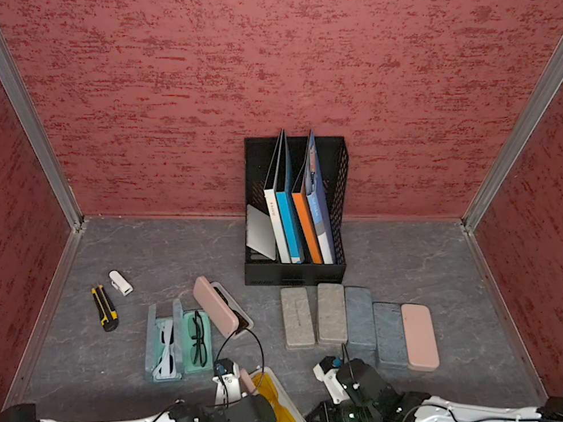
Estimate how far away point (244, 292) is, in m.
1.069
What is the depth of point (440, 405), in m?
0.610
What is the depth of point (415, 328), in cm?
97.5
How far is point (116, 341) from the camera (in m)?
0.977
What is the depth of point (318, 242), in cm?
96.5
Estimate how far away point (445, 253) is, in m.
1.160
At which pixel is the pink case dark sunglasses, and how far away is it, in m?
(233, 322), 0.926 m
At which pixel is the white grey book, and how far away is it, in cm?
(262, 234), 111.4 cm
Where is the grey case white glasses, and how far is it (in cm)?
(164, 336), 96.1 cm
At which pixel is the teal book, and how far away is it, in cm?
(292, 234), 94.9 cm
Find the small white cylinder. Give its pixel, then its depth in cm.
(119, 282), 105.3 cm
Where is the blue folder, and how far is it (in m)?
(325, 233), 0.947 m
